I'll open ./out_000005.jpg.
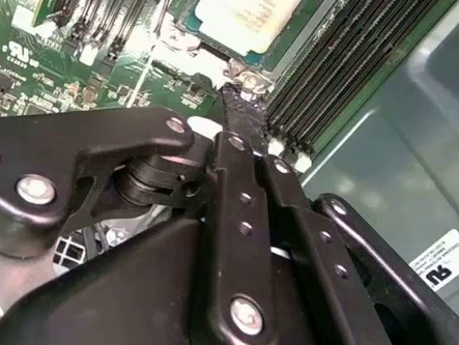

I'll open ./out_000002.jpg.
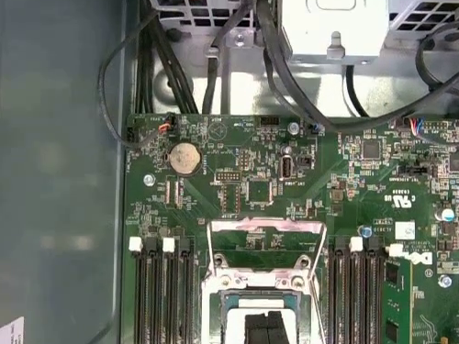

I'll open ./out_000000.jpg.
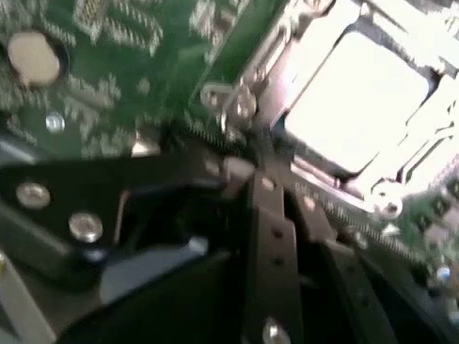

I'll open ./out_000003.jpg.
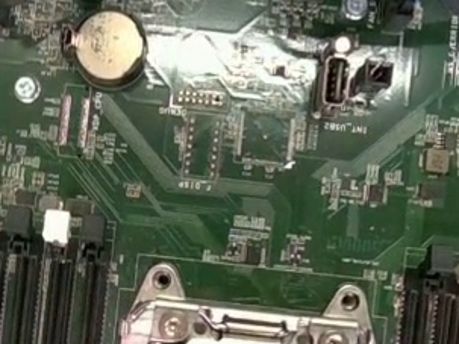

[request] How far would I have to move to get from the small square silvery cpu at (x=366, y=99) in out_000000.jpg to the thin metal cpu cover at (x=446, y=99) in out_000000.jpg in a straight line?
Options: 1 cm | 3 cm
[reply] 3 cm
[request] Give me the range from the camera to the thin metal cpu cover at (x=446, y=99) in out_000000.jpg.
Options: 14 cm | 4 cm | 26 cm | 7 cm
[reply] 14 cm
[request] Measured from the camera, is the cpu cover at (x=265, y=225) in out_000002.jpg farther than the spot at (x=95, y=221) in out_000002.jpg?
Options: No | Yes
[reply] Yes
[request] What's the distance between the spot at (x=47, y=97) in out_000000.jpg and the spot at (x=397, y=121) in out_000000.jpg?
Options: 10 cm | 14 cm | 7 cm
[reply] 14 cm
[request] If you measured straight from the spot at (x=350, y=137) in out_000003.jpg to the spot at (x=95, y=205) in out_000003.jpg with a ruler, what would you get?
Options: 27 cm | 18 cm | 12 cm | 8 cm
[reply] 8 cm
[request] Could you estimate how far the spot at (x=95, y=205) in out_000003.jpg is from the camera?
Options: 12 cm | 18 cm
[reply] 18 cm
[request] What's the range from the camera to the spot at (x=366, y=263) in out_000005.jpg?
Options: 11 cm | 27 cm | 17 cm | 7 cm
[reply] 11 cm
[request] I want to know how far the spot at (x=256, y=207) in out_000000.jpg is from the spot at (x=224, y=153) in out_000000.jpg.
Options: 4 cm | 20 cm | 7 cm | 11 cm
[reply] 7 cm
